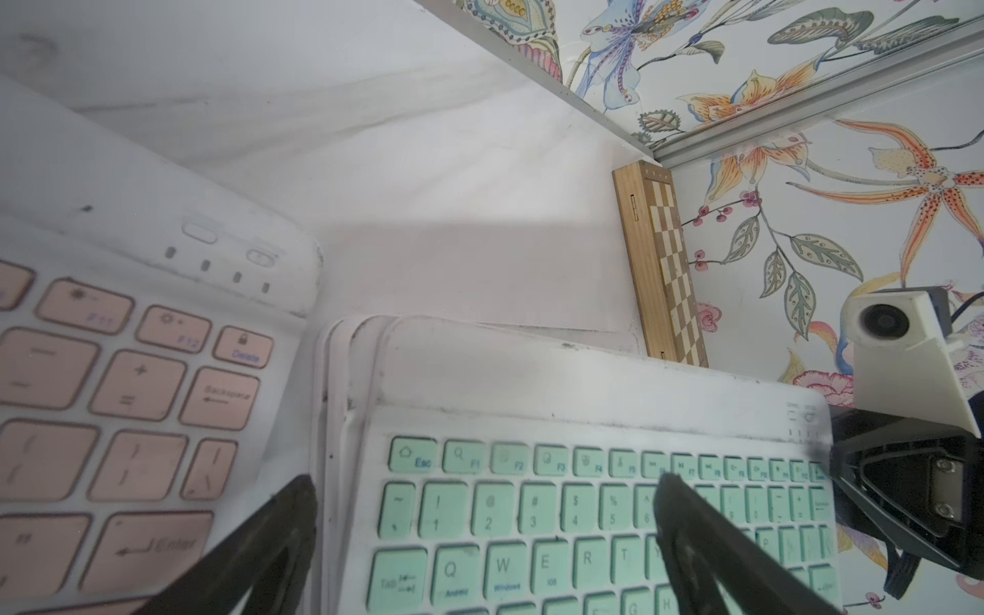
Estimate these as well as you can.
How far ahead along the tool axis is the chessboard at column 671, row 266 from the TCP?
Options: 42 in | 11 in | 22 in
=> 11 in
How far left or right should I steer the arm to line up with the pink keypad?
Options: left by 3 in | right by 3 in
=> left by 3 in
How far across, left or right, is the chessboard from the jaws?
Options: left by 8 in | right by 8 in
=> right by 8 in
